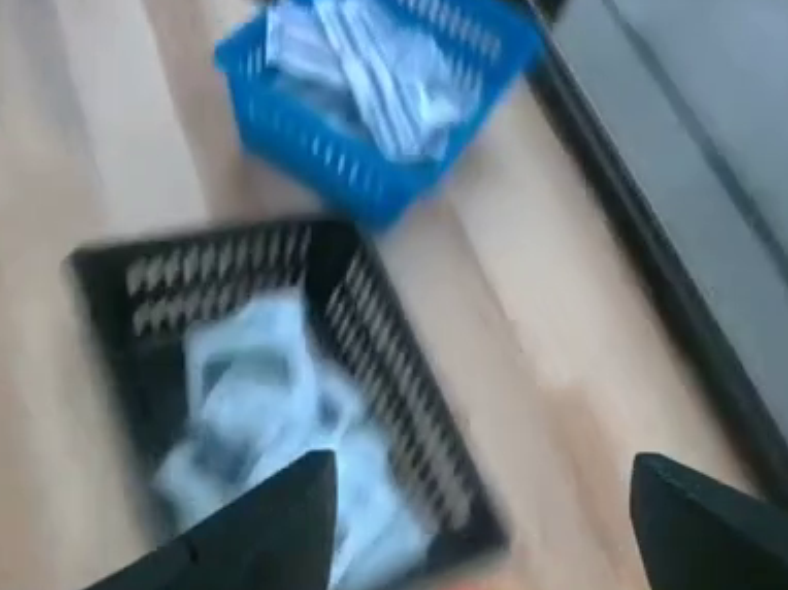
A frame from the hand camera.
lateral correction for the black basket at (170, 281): left
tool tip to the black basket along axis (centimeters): 15.7
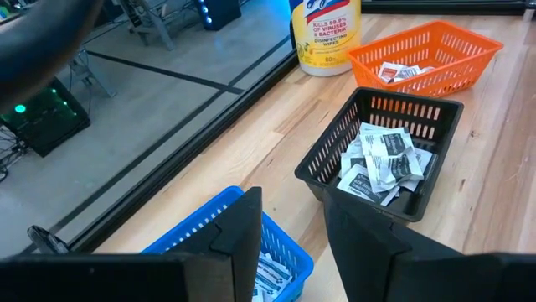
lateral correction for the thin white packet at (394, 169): right
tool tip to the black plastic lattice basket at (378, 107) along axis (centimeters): 23.4
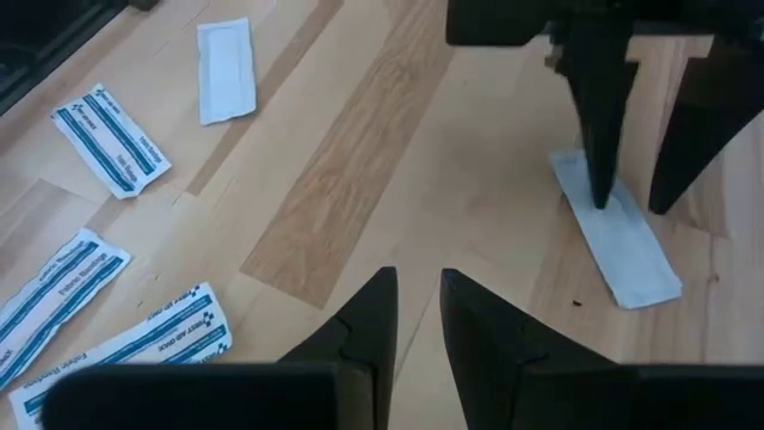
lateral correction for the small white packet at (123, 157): left
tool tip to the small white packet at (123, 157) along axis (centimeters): 11.9
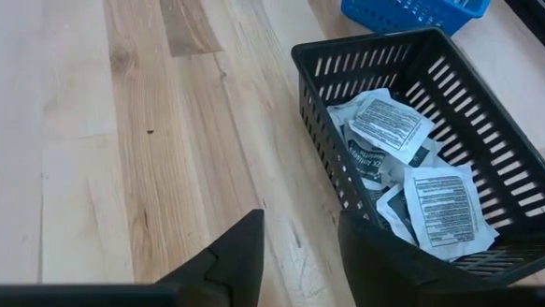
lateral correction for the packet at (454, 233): right
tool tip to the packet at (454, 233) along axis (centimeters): 5.7
